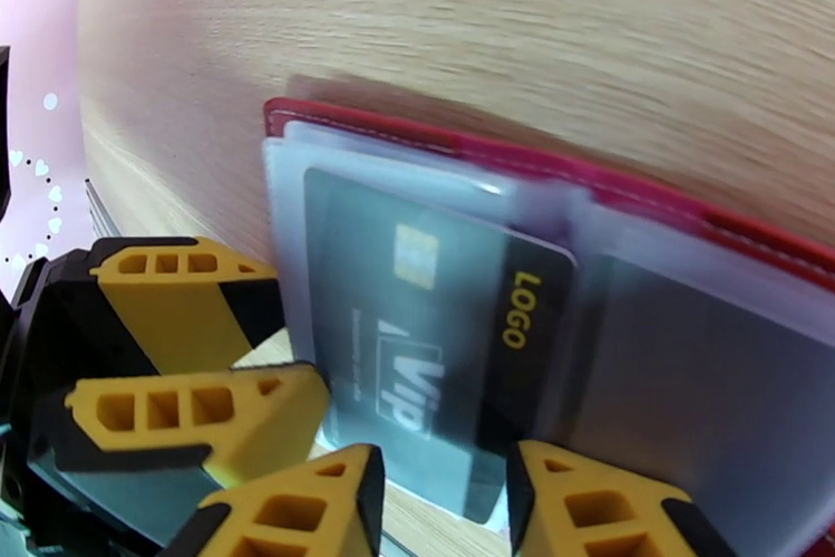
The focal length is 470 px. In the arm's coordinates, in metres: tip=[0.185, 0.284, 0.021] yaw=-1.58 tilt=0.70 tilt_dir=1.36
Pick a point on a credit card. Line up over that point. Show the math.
Credit card: at (425, 326)
Going straight down, the gripper lands at: (465, 450)
Offset right in the picture: about -0.009 m
Offset up in the picture: about 0.029 m
Picture right, in the arm's axes = (cos(yaw), sin(yaw)) = (cos(-1.58), sin(-1.58)) = (-0.009, -1.000)
Picture up, in the arm's axes = (-sin(yaw), cos(yaw)) = (1.000, -0.009)
Move = offset right * picture right + offset up * picture up = -0.009 * (-0.009, -1.000) + 0.029 * (1.000, -0.009) = (0.029, 0.009) m
Goal = tip + move = (0.185, 0.284) + (0.029, 0.009) = (0.214, 0.293) m
Distance to move = sqrt(0.029^2 + 0.009^2) = 0.030 m
Lined up already (within 0.02 m)? 0.030 >= 0.02, so no
